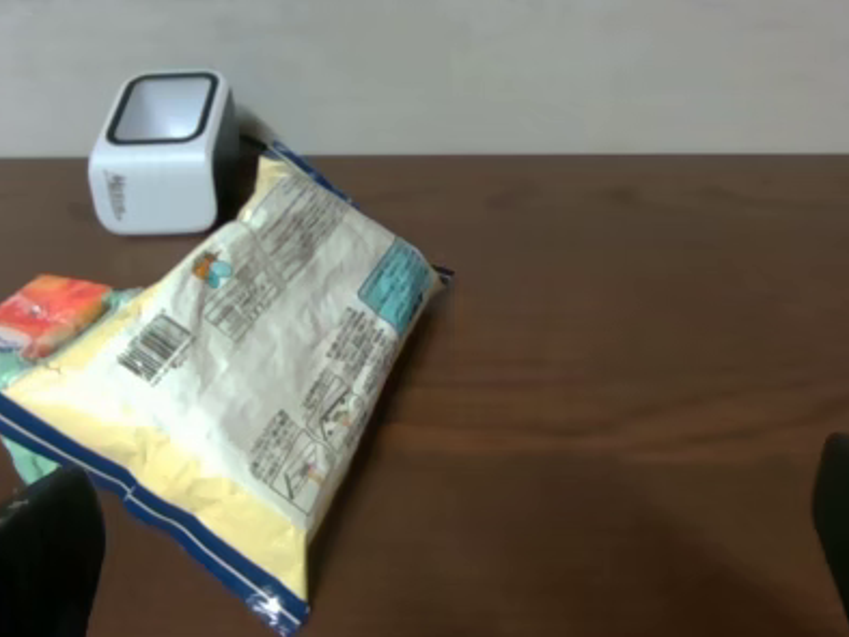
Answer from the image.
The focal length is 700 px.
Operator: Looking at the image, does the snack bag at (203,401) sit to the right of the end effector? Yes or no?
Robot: No
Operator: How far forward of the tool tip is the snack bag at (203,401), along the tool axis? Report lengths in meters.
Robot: Approximately 0.139 meters.
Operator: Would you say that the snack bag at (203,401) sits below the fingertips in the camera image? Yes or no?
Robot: No.
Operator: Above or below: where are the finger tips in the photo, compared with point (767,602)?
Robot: Above.
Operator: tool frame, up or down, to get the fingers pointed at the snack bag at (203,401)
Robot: Down.
